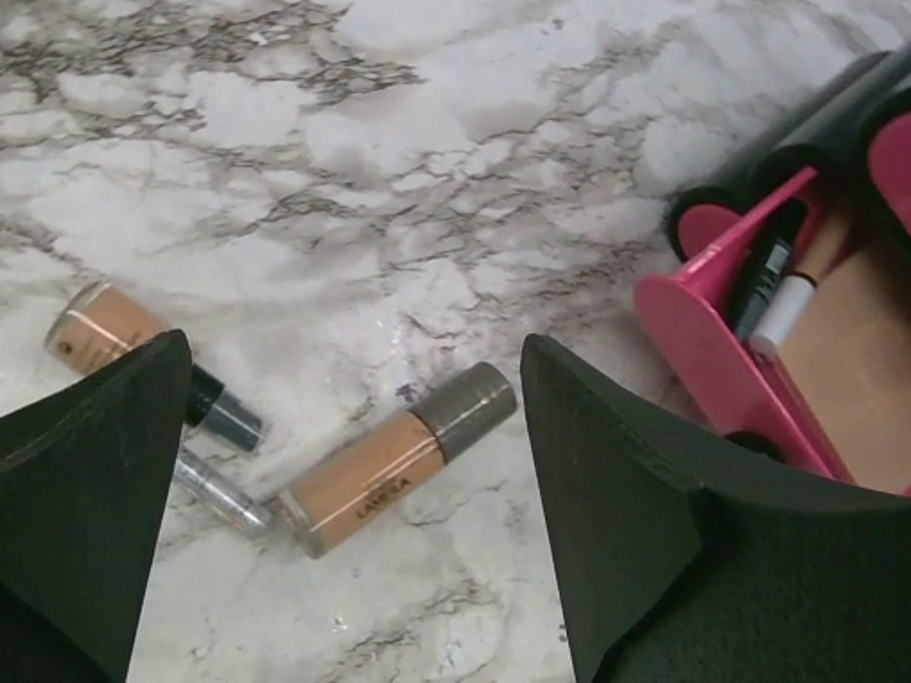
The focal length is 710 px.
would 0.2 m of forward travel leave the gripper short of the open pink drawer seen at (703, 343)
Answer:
No.
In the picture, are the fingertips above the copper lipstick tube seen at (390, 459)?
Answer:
Yes.
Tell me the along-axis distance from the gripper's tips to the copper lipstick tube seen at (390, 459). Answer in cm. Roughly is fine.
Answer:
5 cm.
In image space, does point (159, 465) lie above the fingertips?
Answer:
No.
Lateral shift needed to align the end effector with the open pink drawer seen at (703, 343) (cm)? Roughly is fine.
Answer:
14 cm right.
